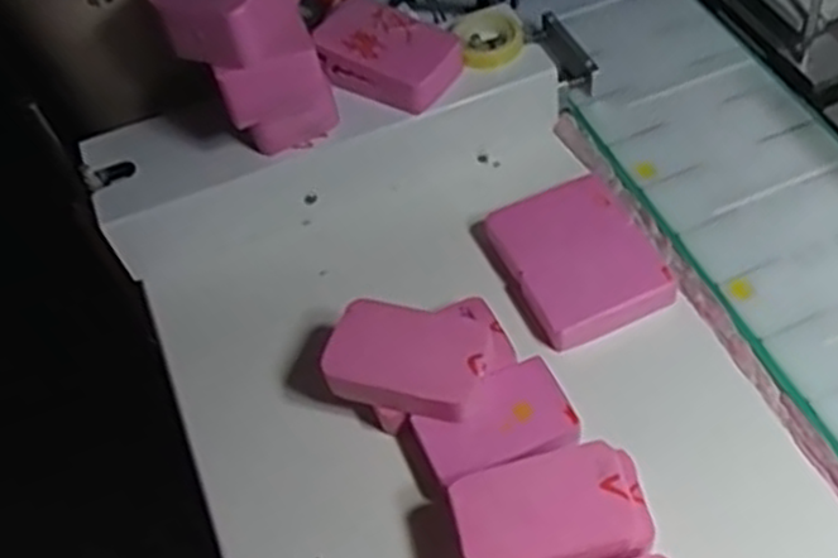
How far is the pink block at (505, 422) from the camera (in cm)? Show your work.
Endpoints: (422, 452), (565, 394)
Real size ≈ 7.0 cm
Size in the image = √((565 − 422)² + (452 − 394)²) = 154 px
Focal length ≈ 890 px
Distance = focal length × real size / size in the image = 890 × 7.0 / 154 = 40.5 cm
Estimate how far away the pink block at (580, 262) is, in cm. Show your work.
Endpoints: (543, 191), (617, 329)
Real size ≈ 8.0 cm
Size in the image = √((617 − 543)² + (329 − 191)²) = 157 px
Distance = focal length × real size / size in the image = 890 × 8.0 / 157 = 45.4 cm
